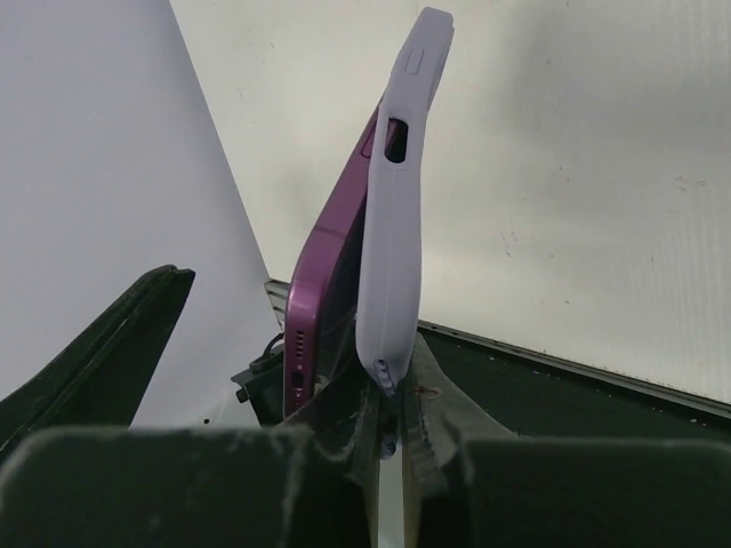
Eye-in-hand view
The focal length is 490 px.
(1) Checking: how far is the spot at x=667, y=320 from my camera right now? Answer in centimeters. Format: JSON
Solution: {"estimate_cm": 23.0}
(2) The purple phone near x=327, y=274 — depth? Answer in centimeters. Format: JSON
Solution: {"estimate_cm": 10.4}
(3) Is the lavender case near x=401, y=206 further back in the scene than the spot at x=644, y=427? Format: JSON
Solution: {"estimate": false}
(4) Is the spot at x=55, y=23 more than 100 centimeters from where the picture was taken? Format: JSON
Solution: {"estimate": false}
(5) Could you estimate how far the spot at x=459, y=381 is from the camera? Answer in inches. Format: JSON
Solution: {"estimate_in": 16.6}
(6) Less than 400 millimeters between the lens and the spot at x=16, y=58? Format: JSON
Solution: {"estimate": false}
